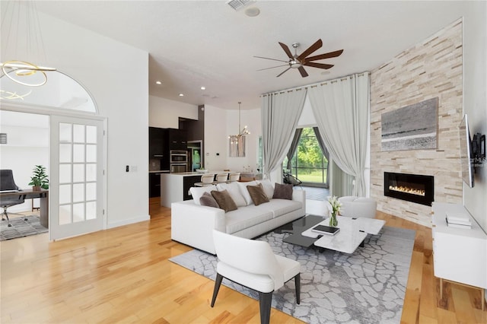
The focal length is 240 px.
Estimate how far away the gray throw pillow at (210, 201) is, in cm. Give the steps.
Edge pixels: (199, 202), (219, 206)
Real size ~ 30.6 cm
Apparent size = sqrt((219 - 199)**2 + (206 - 202)**2) = 20 px
Depth = focal length * real size / apparent size = 240 * 30.6 / 20 = 367.2 cm
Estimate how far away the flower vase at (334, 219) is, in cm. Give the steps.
Edge pixels: (333, 212), (333, 226)
Real size ~ 21.7 cm
Apparent size = 226 - 212 = 14 px
Depth = focal length * real size / apparent size = 240 * 21.7 / 14 = 372.0 cm
